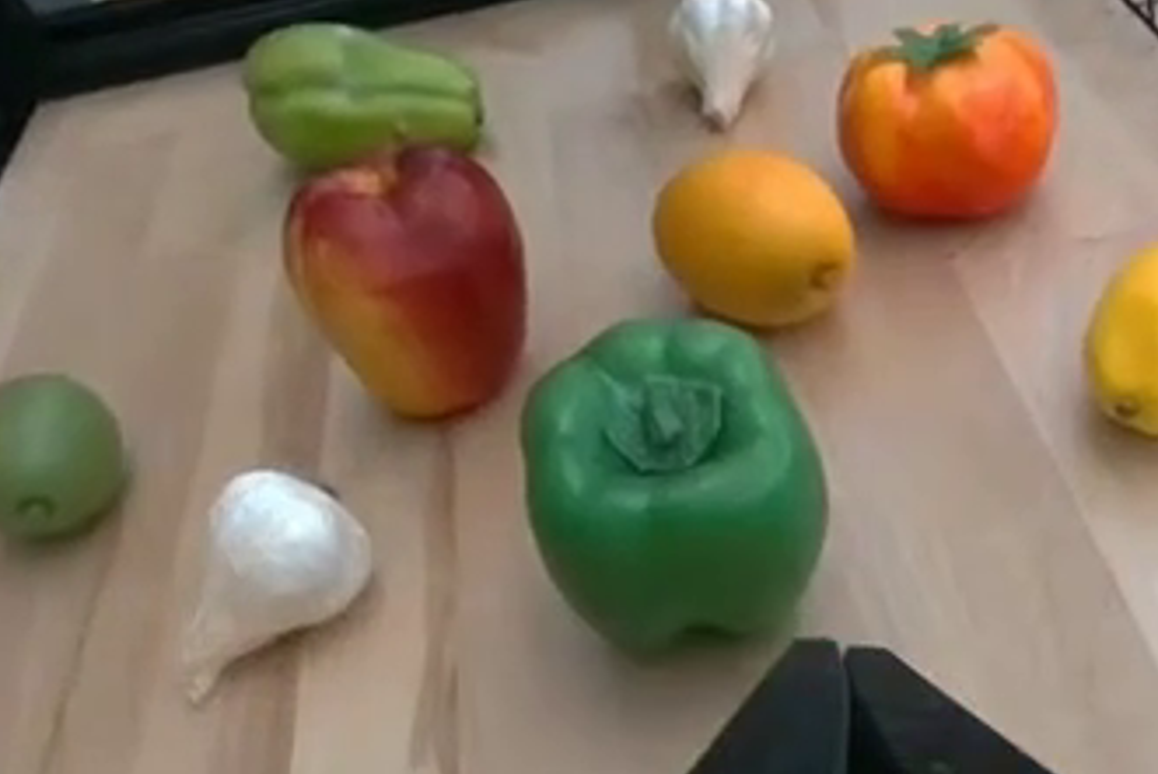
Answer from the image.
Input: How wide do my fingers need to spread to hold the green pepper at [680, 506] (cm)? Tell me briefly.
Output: I'd say 7.0 centimeters.
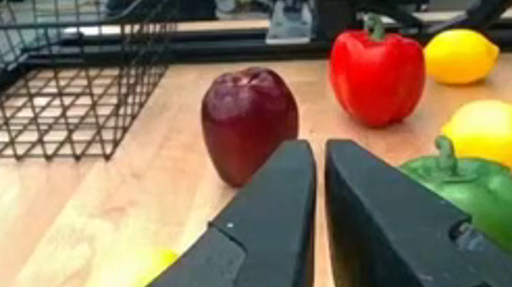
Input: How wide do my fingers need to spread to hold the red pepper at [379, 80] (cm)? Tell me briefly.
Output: I'd say 8.3 centimeters.
